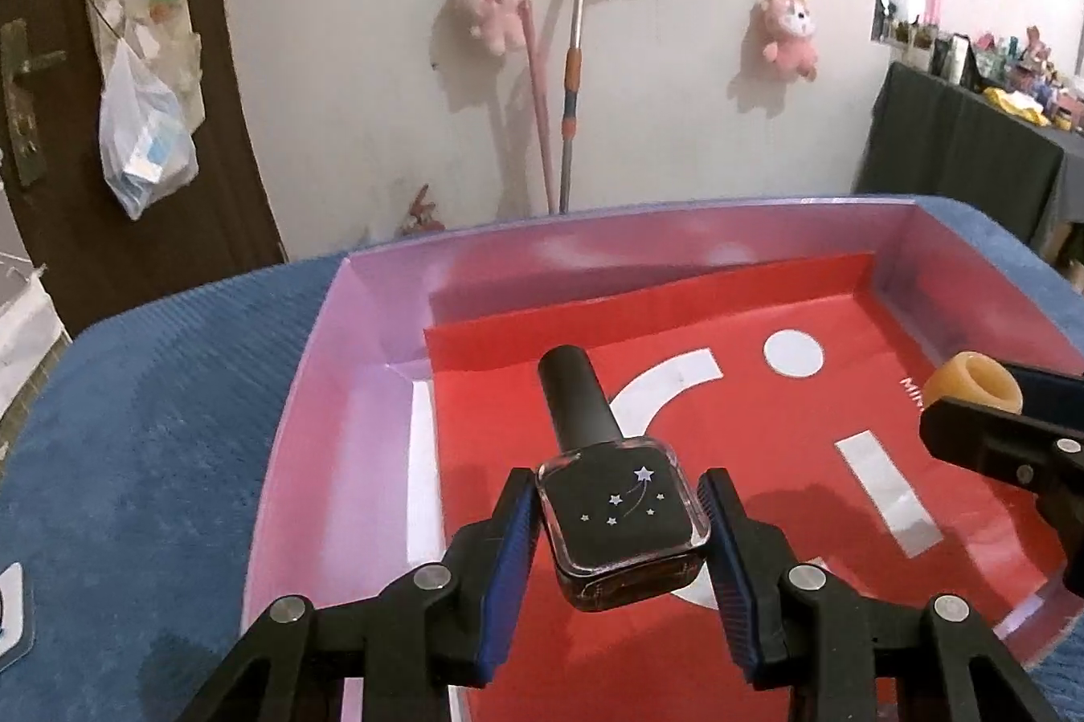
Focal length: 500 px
For the black nail polish bottle, the width is 3 cm.
From where the picture was taken, the black nail polish bottle is about 10 cm away.
